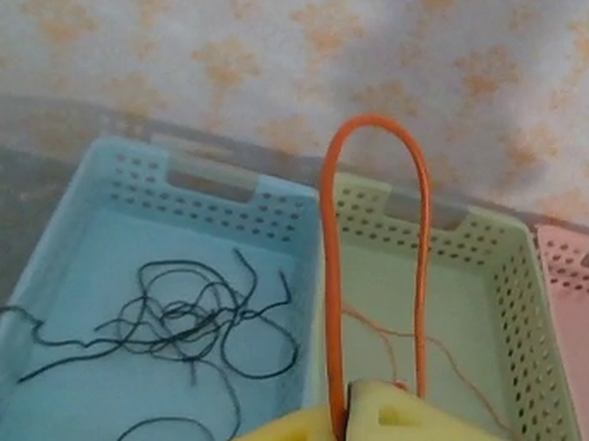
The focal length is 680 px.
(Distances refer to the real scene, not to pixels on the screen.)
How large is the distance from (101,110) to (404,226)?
0.31 meters

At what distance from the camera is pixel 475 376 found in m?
0.61

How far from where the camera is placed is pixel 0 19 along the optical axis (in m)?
0.56

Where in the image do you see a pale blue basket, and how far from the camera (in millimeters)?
[35, 284], 493 millimeters

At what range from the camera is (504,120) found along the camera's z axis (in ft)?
1.94

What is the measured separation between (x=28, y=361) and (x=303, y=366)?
20.7 centimetres

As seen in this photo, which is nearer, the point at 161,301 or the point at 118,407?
the point at 118,407

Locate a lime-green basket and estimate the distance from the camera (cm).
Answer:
(538, 327), 58.6 cm

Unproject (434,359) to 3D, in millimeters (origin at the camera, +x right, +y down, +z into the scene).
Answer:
(127, 126, 615)

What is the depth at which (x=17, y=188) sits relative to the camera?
62.9 centimetres

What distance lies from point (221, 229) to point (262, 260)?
0.05 meters

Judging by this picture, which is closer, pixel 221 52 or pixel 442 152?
pixel 221 52

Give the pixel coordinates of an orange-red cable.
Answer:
[333,260]

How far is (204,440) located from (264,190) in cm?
21.3

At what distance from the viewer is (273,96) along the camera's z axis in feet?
1.95

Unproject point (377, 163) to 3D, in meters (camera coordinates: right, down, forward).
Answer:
(0.080, -0.055, 0.640)

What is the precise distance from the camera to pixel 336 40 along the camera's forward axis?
0.55 metres

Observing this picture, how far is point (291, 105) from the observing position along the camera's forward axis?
0.60 metres

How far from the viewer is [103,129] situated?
0.64m

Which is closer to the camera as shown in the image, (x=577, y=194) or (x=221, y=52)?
(x=221, y=52)
